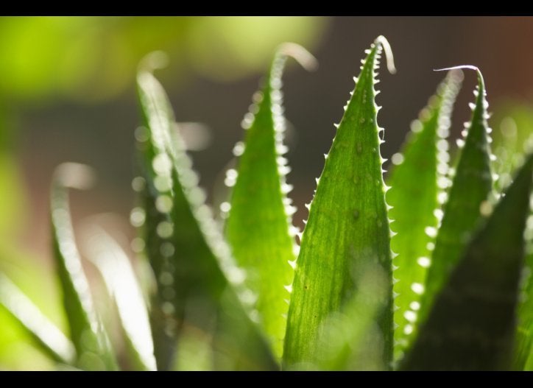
Operator: If I'm looking through this camera, how far away is the green leaf near (345, 227)?
Robot: 12.3 centimetres
